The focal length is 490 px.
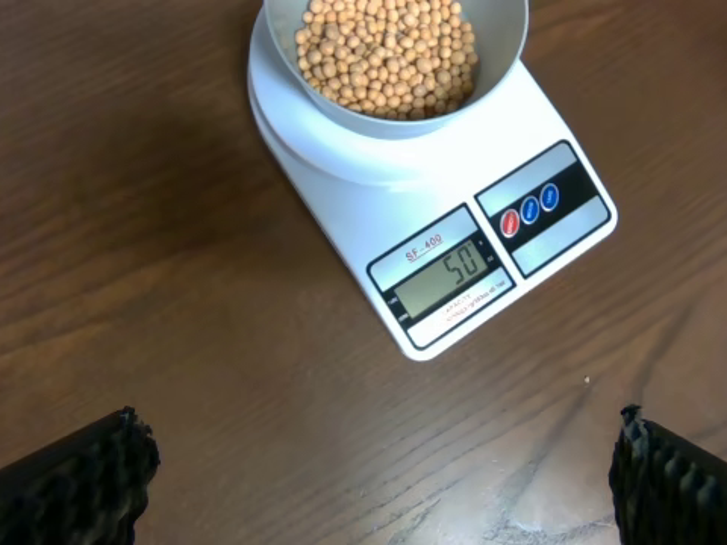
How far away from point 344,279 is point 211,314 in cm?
7.6

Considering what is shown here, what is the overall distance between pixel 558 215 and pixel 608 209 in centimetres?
3.2

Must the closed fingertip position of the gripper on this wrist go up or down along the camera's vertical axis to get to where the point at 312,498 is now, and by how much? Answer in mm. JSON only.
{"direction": "down", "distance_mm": 88}

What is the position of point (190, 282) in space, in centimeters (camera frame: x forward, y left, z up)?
(27.8, 9.6, -0.5)

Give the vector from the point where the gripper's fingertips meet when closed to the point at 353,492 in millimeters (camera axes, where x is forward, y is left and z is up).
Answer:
(171, 9, -85)

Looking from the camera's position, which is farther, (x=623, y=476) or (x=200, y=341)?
(x=200, y=341)

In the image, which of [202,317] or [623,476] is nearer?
[623,476]

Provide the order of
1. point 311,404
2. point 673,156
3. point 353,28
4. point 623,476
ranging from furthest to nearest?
1. point 673,156
2. point 311,404
3. point 353,28
4. point 623,476

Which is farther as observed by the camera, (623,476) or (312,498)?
(312,498)

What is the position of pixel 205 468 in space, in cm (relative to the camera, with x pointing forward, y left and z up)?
(26.4, 8.4, -10.4)

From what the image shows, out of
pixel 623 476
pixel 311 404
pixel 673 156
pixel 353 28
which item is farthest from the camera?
pixel 673 156

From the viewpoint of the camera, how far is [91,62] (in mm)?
294

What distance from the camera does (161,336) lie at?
273 mm

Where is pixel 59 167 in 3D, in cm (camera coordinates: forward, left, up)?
(28.4, 17.1, 5.9)

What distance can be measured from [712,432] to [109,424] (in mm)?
326

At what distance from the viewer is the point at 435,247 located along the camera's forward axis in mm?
268

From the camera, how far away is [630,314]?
29.0cm

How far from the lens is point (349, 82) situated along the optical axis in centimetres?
24.2

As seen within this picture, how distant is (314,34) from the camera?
0.249 meters

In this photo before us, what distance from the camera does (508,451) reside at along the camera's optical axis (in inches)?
10.77

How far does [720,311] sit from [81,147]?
1.295 ft

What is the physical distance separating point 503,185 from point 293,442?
184 mm

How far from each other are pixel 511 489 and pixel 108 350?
9.21 inches

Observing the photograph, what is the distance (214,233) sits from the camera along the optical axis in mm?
283

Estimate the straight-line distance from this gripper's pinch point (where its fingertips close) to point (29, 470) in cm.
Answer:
5.7

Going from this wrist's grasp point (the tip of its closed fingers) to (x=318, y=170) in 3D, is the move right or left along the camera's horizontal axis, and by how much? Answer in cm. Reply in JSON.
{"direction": "left", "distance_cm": 2.7}

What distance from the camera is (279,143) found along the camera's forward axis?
26.5 cm
